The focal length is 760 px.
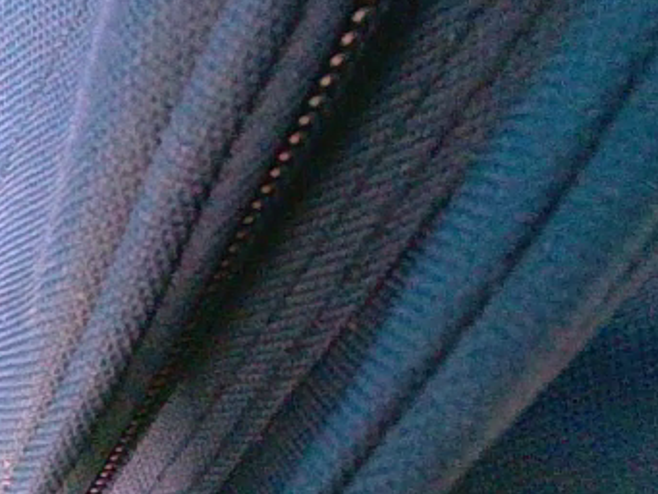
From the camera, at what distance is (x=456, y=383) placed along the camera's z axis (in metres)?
0.064

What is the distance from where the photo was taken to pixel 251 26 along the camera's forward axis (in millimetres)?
68

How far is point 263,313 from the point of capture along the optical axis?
7.9 cm

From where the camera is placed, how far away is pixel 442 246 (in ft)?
0.219

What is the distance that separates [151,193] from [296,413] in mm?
28

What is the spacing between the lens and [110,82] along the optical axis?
7.6 centimetres

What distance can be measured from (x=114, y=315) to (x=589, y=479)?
5.6 cm

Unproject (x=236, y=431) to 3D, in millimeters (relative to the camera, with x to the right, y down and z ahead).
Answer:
(-10, 21, 84)

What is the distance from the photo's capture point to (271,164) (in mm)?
76

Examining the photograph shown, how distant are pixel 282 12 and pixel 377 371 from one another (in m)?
0.033

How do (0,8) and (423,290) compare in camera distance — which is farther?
(0,8)

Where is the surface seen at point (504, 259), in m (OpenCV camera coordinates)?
(0.014, 0.001, 0.064)

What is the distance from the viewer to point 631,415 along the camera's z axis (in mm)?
86

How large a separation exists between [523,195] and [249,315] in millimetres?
32

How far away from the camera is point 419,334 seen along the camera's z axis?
0.216 ft

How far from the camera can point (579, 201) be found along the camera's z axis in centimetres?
6.2

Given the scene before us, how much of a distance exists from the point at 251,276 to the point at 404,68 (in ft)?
0.086

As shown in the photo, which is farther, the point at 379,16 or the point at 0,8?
the point at 0,8

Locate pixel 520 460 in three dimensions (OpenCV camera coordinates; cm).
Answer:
(2.1, 2.4, 8.7)

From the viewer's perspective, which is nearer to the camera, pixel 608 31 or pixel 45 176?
pixel 608 31
